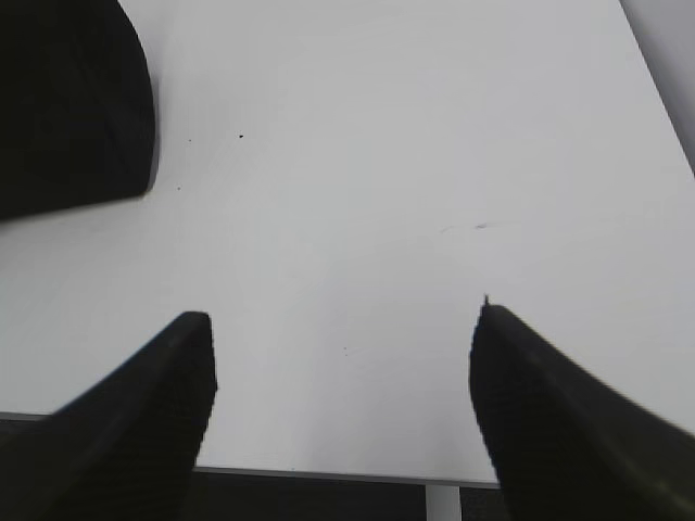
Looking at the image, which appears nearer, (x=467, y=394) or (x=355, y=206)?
(x=467, y=394)

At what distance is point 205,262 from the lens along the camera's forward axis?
378mm

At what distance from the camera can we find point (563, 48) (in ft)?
1.651

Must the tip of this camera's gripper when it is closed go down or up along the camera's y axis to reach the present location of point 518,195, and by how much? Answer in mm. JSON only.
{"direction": "up", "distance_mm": 60}

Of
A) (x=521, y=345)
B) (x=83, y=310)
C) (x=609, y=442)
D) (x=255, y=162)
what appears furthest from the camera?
(x=255, y=162)

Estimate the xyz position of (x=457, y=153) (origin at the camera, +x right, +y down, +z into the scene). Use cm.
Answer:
(8.7, -7.1, 43.2)

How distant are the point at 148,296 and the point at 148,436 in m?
0.299

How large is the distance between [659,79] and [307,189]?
1.179 ft

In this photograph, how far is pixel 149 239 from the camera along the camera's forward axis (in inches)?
15.36

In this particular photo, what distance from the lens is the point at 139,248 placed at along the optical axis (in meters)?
0.386

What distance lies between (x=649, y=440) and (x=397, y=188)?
0.349 metres

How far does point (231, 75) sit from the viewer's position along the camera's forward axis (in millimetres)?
491

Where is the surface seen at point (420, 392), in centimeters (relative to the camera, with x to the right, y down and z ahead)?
(4.3, 9.2, 32.3)

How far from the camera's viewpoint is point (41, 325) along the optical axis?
0.353m

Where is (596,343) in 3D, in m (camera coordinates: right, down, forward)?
(0.156, 0.065, 0.339)

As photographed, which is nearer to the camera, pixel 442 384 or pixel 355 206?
pixel 442 384

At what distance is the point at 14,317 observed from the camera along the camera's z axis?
357 millimetres

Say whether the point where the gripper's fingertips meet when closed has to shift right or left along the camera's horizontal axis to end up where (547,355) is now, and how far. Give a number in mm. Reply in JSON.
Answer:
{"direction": "right", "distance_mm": 36}

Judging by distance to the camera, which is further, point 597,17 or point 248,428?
point 597,17

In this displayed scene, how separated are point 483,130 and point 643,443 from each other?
0.401 metres

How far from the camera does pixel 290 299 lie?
360 mm

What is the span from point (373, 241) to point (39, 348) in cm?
23.0

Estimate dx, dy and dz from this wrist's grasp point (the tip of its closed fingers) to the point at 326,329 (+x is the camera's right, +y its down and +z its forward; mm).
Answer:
(-14, 32, 226)

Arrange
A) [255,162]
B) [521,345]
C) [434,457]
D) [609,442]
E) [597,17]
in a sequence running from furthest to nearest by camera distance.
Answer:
1. [597,17]
2. [255,162]
3. [434,457]
4. [521,345]
5. [609,442]

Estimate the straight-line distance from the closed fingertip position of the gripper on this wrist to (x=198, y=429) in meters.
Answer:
0.035

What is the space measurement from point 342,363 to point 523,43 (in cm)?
35.8

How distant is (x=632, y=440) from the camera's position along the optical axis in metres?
0.070
